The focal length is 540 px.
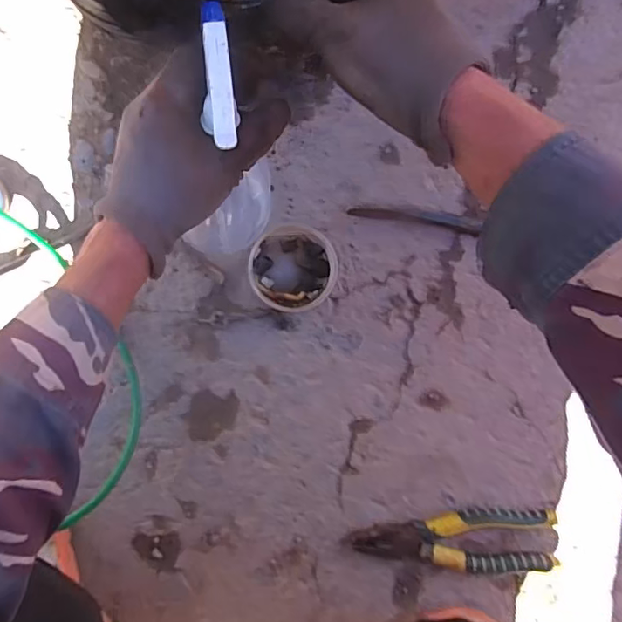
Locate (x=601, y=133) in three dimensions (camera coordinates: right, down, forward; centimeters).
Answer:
(29.5, -19.0, 59.2)

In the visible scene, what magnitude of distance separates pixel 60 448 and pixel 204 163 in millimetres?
188

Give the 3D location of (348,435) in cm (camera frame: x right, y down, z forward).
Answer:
(3.1, 11.9, 58.2)

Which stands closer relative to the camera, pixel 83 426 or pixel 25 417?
pixel 25 417

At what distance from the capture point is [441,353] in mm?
594

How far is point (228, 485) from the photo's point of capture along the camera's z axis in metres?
0.57

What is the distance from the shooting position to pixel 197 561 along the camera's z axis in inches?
22.52

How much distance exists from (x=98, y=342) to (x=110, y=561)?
0.34 m

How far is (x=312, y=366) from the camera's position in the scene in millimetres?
573

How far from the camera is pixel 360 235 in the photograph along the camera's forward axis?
0.57m

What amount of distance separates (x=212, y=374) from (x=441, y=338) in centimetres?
23.8

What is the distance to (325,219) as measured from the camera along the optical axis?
0.56m

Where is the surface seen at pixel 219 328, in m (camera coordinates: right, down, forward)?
(-0.099, 0.015, 0.559)

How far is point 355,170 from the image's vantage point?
572 mm

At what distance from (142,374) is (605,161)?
44.7 cm

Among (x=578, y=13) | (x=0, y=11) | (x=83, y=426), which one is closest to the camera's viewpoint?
(x=83, y=426)

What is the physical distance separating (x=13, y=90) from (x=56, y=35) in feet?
0.25

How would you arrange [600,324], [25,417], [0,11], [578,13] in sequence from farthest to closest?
[578,13] → [0,11] → [25,417] → [600,324]

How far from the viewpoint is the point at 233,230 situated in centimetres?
44.5

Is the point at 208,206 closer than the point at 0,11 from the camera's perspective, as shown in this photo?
Yes

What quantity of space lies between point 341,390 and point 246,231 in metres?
0.21

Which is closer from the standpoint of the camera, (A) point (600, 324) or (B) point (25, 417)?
(A) point (600, 324)

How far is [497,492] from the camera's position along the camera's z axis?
613mm
